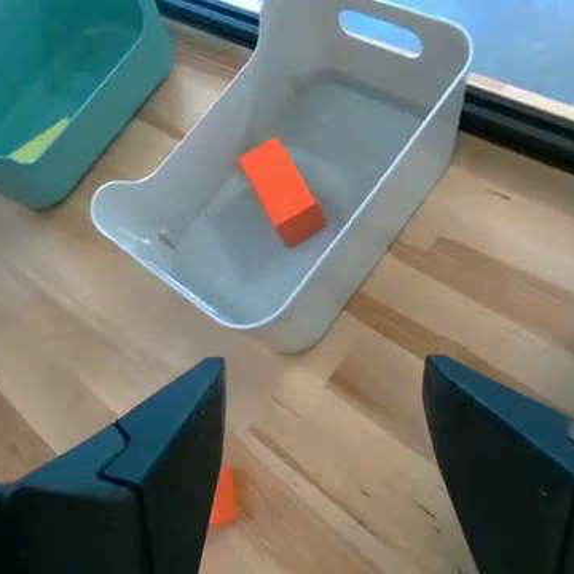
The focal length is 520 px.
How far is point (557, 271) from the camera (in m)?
0.29
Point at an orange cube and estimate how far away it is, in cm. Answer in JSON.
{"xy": [290, 206], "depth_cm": 31.1}
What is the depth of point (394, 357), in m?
0.29
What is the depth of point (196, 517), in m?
0.08
